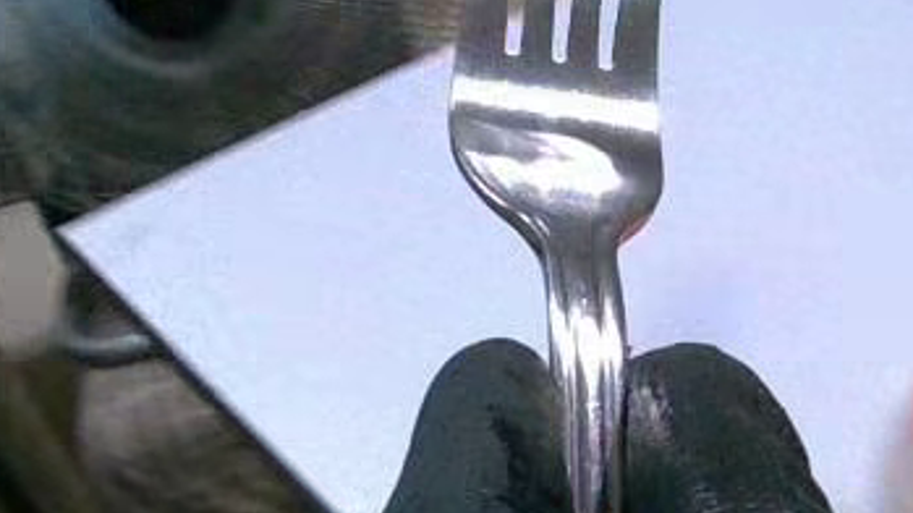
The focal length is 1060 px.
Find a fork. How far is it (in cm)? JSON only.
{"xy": [550, 124], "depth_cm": 12.2}
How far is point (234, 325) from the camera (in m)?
0.354
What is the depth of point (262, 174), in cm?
44.2
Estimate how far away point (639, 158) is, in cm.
12.1
